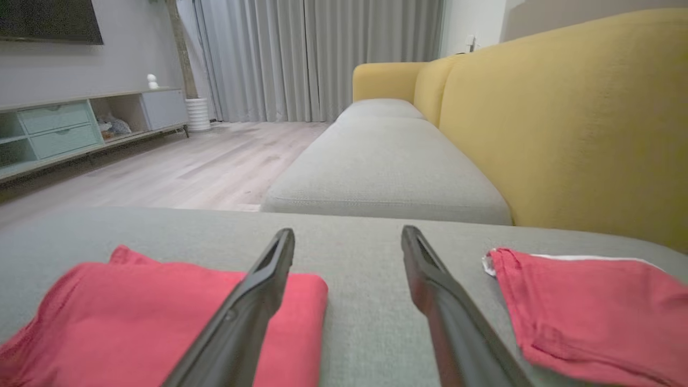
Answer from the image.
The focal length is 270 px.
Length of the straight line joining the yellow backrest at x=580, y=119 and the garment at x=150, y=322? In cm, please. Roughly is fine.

62 cm

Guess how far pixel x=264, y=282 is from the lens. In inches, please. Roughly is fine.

3 in

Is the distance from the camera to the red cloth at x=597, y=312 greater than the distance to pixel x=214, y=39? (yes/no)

no

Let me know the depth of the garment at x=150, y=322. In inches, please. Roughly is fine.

7 in

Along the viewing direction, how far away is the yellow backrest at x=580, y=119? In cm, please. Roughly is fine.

42 cm

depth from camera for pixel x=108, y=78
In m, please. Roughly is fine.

2.20 m

